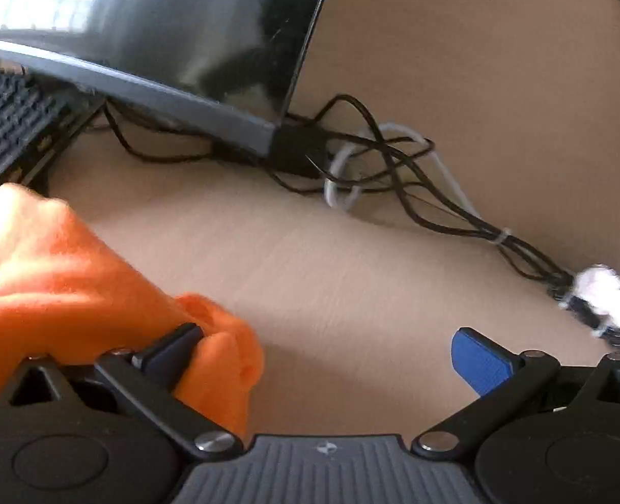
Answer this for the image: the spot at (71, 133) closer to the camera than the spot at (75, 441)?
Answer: Nope
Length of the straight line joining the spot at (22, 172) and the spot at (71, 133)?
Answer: 6.4cm
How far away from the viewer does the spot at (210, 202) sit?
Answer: 31.8cm
